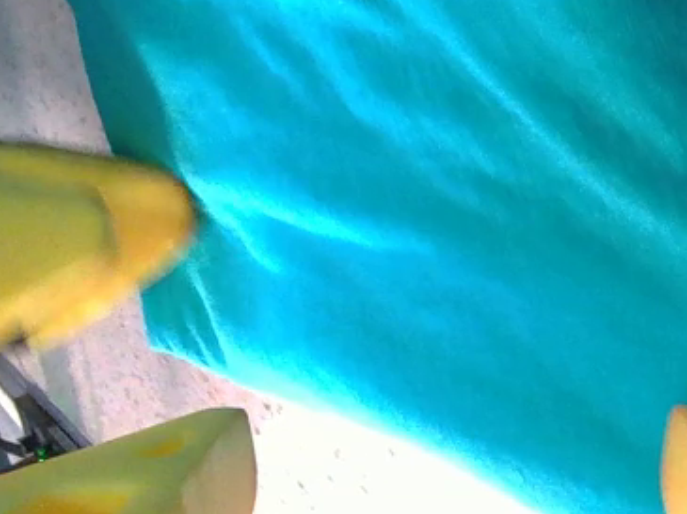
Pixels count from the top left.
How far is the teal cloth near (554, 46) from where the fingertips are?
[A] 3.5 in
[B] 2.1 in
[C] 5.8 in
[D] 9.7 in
B
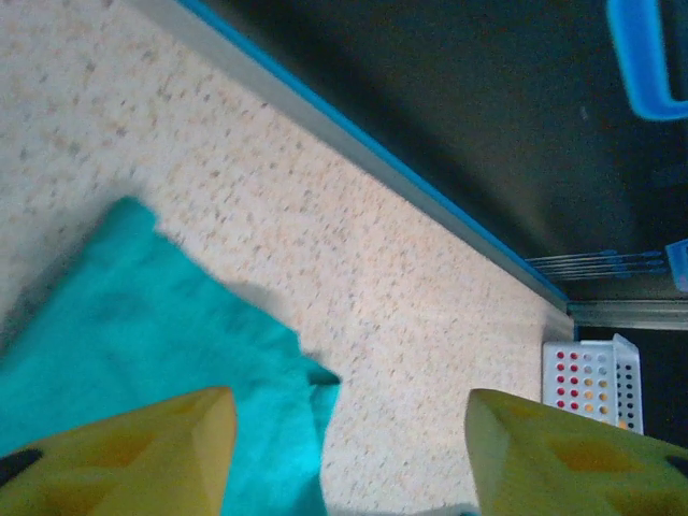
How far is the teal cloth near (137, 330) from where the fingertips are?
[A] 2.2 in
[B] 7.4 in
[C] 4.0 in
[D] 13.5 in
C
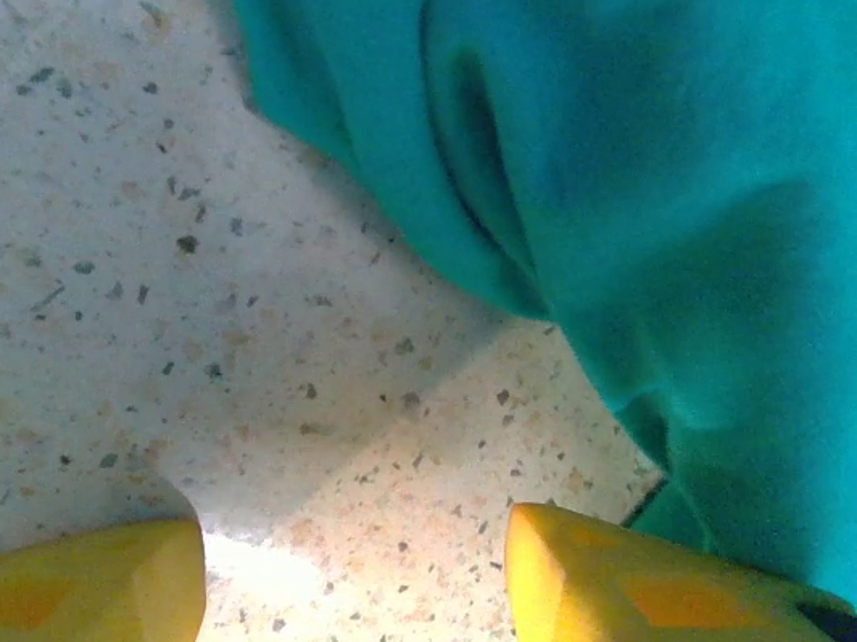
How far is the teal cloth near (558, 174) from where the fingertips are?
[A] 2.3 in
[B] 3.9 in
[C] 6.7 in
A
